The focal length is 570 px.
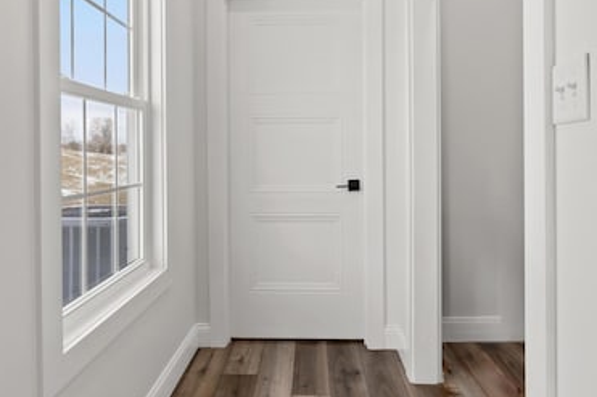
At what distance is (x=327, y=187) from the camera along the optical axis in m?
3.29

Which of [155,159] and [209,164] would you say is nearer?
[155,159]

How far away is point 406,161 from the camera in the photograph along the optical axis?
289 centimetres

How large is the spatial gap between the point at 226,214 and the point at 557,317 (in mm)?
2265

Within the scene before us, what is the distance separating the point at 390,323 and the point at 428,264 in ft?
2.05

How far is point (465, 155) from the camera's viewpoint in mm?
3249

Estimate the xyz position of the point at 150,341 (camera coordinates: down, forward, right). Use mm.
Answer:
(577, 2365, -602)

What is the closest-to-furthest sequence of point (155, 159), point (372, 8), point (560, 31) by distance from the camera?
point (560, 31) → point (155, 159) → point (372, 8)

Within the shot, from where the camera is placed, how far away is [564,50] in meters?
1.08

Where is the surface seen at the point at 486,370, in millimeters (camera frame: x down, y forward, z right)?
(848, 2938, 934)

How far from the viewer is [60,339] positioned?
148 cm

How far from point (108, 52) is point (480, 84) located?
2.06 metres

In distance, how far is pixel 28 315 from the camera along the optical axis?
52.3 inches

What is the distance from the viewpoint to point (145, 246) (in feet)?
8.19

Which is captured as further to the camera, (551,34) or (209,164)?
(209,164)

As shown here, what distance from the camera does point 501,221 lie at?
328 cm

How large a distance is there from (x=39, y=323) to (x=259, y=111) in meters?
2.09

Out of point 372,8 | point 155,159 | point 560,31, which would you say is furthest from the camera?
point 372,8

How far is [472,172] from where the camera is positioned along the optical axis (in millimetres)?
3256

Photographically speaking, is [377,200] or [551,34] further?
[377,200]

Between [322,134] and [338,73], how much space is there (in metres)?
0.36

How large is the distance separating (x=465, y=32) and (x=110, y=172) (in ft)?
6.96

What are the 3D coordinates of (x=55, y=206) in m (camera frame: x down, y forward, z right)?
(0.02, 1.44, -0.61)
